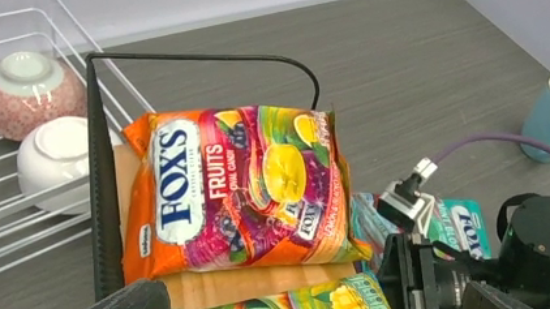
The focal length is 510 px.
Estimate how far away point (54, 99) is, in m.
0.542
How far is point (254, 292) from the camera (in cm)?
33.2
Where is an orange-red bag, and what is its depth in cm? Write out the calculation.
Location: (239, 187)
Edges: (131, 198), (347, 177)
Span in pixels = √((347 − 131)² + (198 − 177)²) = 217 px
Physical span ≈ 14.8 cm
Depth = focal length × physical span ÷ span in pixels = 510 × 14.8 ÷ 217 = 34.8 cm
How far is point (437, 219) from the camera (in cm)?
58.0
